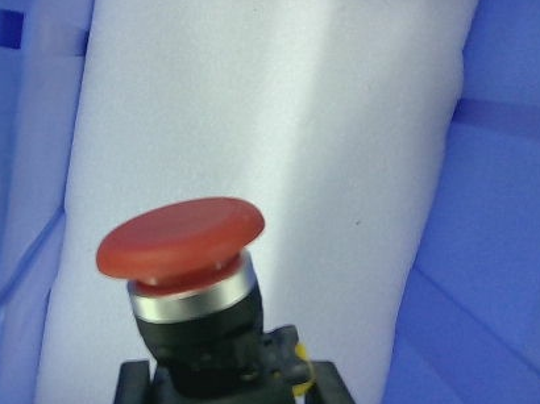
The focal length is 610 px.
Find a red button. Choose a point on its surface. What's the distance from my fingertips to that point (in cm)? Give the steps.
Where the fingertips would meet: at (228, 400), depth ≈ 16.0 cm
Red button: at (166, 248), depth ≈ 13.3 cm
Ahead = object depth - fingertip depth = 13.3 - 16.0 = -2.7 cm
Right of the fingertips ≈ -1.5 cm
Down from the fingertips ≈ -4.3 cm
Straight-line distance = sqrt(ahead^2 + right^2 + down^2) = sqrt((-2.7)^2 + (-1.5)^2 + (-4.3)^2) = 5.3 cm
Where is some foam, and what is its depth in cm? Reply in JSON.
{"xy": [282, 76], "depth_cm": 29.1}
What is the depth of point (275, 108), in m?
0.293
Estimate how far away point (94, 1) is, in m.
0.282
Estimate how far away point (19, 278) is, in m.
0.214
